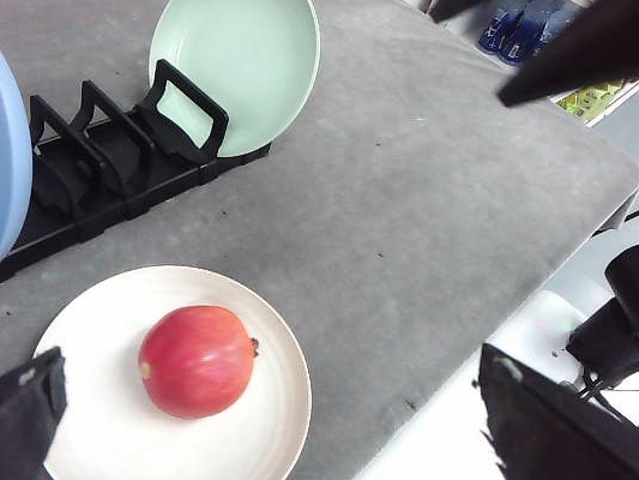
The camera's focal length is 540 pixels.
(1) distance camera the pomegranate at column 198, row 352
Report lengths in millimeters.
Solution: Somewhere near 362 millimeters.
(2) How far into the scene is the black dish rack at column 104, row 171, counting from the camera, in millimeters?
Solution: About 455 millimeters.
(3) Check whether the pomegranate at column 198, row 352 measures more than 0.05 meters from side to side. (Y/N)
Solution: Y.
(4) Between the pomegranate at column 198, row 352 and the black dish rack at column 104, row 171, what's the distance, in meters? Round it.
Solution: roughly 0.18 meters
